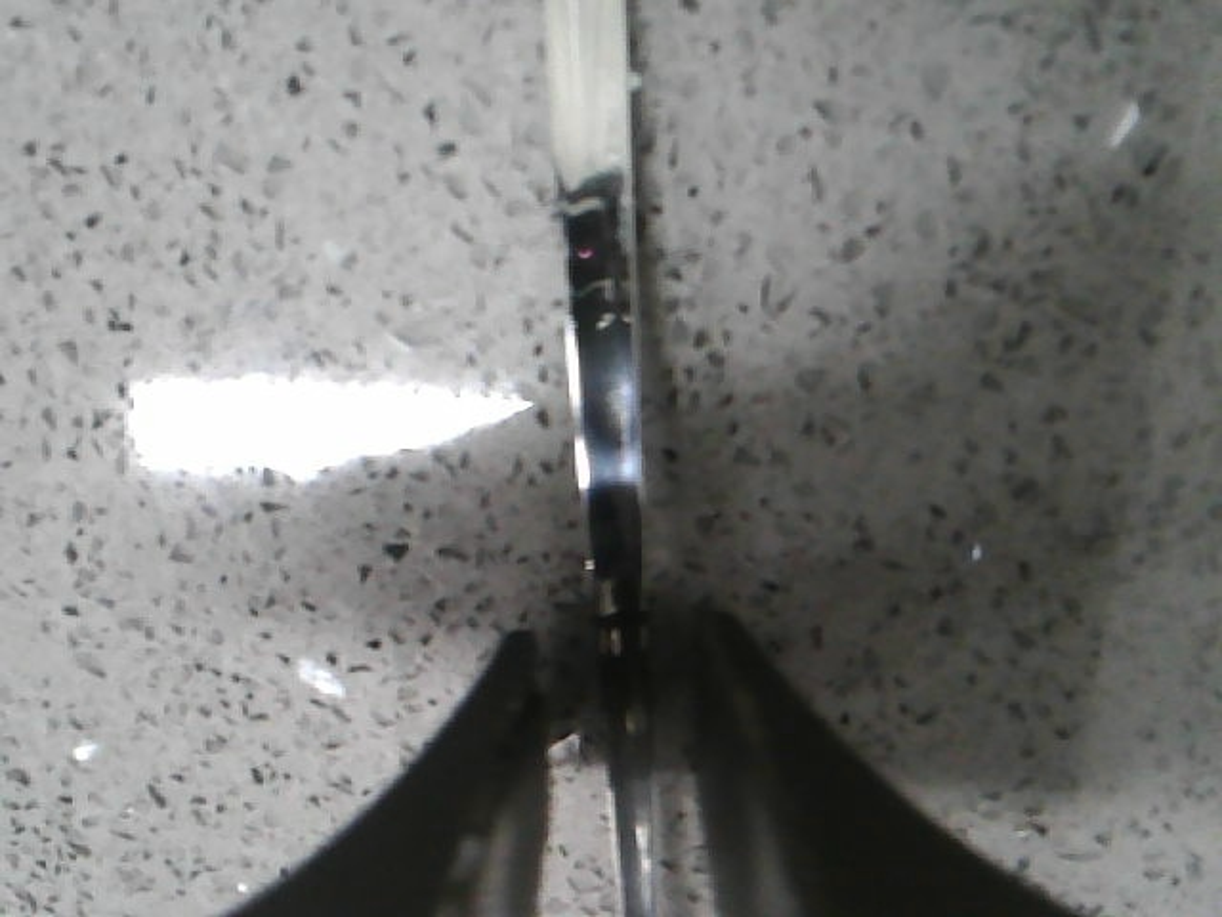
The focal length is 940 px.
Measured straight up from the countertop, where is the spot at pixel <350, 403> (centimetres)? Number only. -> 0.0
